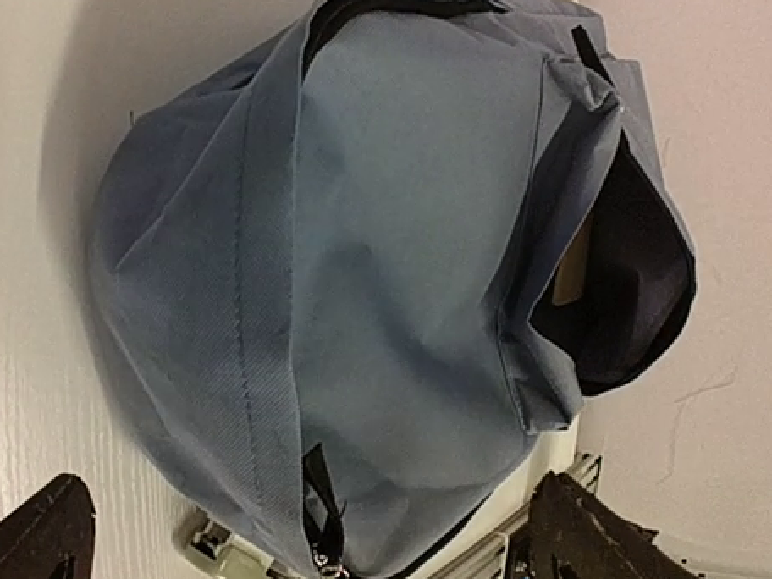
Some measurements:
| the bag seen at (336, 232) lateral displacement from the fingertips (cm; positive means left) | -0.5 |
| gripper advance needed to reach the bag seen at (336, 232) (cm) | 12.4 |
